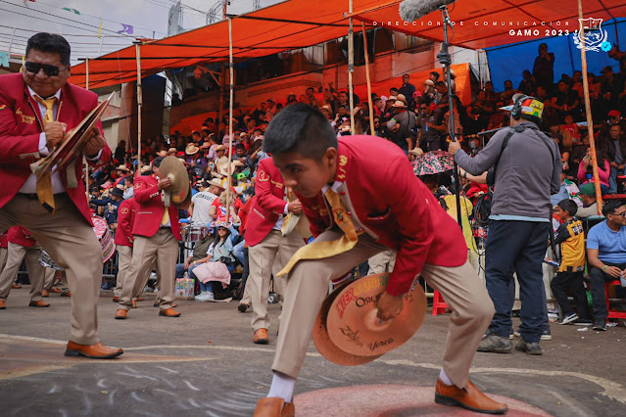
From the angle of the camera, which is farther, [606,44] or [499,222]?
[606,44]

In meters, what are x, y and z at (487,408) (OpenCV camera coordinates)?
(0.90, 1.03, 3.03)

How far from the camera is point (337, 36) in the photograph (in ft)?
45.3

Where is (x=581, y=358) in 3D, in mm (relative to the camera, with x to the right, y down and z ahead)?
(2228, 1248, 4879)

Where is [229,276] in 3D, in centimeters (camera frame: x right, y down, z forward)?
(-156, 128, 1105)

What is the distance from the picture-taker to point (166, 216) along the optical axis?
805 cm

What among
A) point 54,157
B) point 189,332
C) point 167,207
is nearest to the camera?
point 54,157

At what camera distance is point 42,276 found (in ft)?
31.6

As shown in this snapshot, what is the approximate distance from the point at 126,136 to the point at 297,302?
23985mm

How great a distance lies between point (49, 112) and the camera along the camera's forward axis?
417cm

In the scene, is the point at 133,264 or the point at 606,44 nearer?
the point at 133,264

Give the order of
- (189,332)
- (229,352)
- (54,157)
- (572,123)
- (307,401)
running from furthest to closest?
(572,123), (189,332), (229,352), (54,157), (307,401)

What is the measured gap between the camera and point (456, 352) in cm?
307

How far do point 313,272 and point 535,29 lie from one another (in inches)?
439

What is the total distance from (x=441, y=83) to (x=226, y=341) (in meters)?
9.24

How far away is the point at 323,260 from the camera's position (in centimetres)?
281

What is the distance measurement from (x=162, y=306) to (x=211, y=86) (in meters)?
16.0

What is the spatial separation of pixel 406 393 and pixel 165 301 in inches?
209

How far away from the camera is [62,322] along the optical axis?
277 inches

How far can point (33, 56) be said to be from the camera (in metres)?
4.02

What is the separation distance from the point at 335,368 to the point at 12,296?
9734 millimetres

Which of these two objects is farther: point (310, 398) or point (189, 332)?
point (189, 332)

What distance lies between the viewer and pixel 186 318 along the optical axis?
7.75 m
